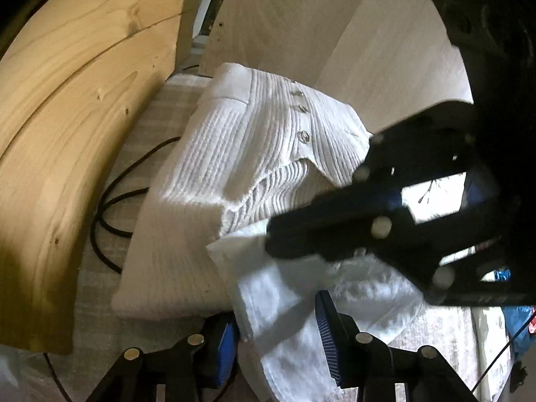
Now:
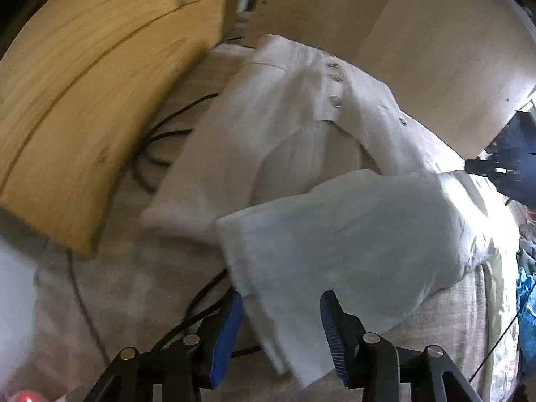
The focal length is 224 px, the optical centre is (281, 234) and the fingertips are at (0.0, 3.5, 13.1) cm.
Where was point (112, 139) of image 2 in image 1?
[63, 211]
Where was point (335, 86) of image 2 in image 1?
[301, 118]
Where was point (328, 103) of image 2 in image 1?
[296, 141]
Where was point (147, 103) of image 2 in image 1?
[99, 157]
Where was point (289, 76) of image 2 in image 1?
[251, 110]
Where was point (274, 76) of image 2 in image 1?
[236, 111]
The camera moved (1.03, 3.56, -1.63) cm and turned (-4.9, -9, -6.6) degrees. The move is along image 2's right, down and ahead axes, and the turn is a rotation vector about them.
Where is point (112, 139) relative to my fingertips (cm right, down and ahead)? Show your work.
Same point in image 1: (63, 211)
Lens distortion: too large to triangulate
Depth by eye ≈ 12.2 cm
Right of the camera ≈ -12.9 cm
Down from the camera ≈ -7.3 cm
From the fingertips = (right, down, depth) − fingertips = (-12.9, -7.3, 12.2) − (0.0, 3.5, 13.1) = (-12.9, -10.8, -0.9) cm
Between the fingers? no
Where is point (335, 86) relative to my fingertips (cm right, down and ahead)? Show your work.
Same point in image 1: (301, 118)
Lens distortion: too large to triangulate
Depth by eye ≈ 18.0 cm
Right of the camera ≈ 5.2 cm
Down from the camera ≈ -14.6 cm
From the fingertips = (right, down, depth) − fingertips = (5.2, -14.6, 18.0) − (0.0, 3.5, 13.1) = (5.2, -18.1, 4.9) cm
Between the fingers? no
